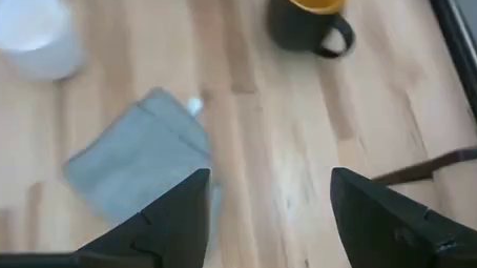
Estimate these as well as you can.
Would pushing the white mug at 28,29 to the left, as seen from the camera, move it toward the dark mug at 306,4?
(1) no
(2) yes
(1) no
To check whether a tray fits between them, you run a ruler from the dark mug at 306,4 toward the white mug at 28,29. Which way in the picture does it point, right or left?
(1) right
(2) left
(2) left
